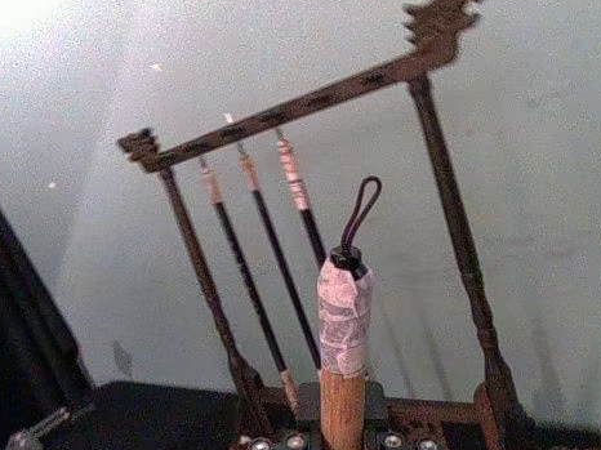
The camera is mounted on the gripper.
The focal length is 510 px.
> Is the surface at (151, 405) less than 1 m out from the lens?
yes
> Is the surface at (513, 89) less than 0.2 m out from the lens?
no
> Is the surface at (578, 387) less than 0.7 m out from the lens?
yes
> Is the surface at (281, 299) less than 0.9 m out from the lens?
yes
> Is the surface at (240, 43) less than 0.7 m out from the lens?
yes
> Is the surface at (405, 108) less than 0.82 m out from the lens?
yes
